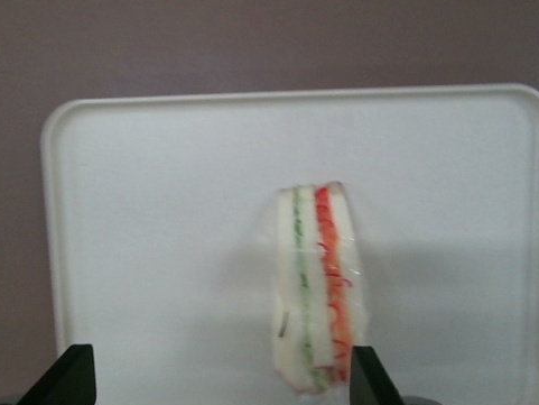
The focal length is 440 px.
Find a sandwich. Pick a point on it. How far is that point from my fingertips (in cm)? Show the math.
Where the fingertips would meet: at (226, 351), depth: about 16.3 cm
Sandwich: at (317, 291), depth: about 28.5 cm
Forward = object depth - fingertip depth = 28.5 - 16.3 = 12.2 cm
Right of the fingertips: about 5.1 cm
Down from the fingertips: about -0.1 cm
Distance = sqrt(forward^2 + right^2 + down^2) = sqrt(12.2^2 + 5.1^2 + (-0.1)^2) = 13.2 cm
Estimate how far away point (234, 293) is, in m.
0.341
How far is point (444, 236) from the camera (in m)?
0.328
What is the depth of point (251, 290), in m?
0.340
